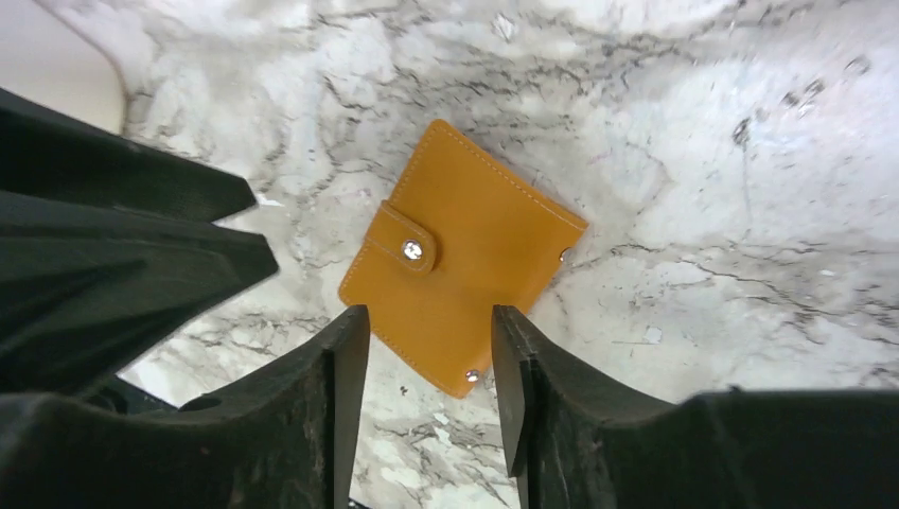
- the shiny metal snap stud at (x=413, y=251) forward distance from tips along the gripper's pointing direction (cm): 5.0
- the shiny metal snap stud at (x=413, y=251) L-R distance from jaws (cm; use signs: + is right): -1.0
